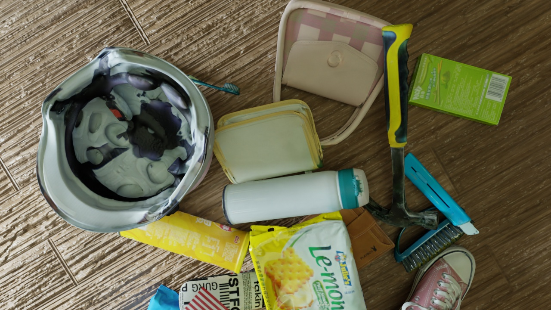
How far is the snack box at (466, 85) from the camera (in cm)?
67.0
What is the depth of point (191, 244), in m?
0.629
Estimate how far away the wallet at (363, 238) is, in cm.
67.5
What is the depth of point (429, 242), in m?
0.644
